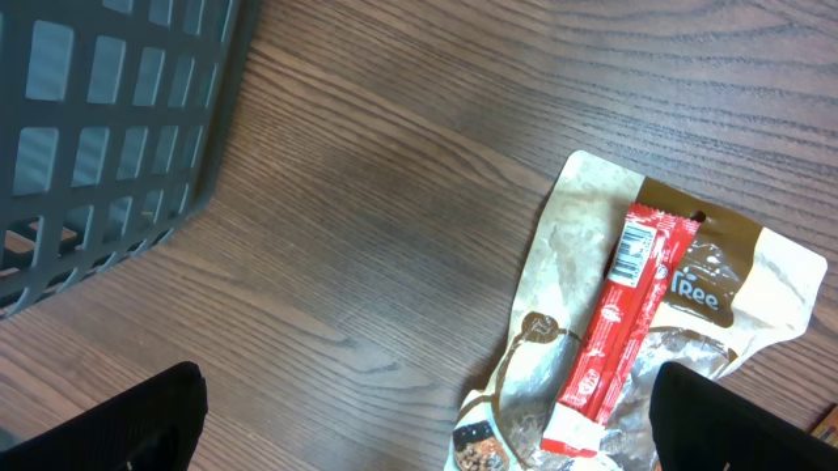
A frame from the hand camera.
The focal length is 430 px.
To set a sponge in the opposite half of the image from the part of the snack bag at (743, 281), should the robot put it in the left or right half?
left
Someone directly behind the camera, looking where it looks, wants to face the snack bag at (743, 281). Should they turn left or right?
right
